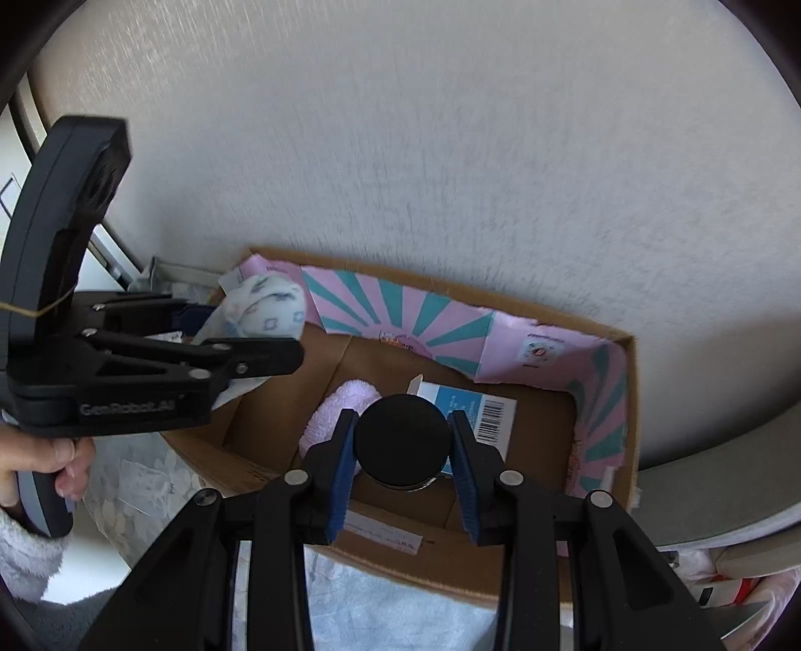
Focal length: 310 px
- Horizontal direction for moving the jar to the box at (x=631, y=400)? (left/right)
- right
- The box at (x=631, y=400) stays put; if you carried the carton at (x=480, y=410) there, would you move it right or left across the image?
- right
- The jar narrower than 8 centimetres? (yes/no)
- yes
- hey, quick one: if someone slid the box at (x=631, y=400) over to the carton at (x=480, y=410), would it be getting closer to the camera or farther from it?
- farther
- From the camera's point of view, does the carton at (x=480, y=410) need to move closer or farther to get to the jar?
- closer
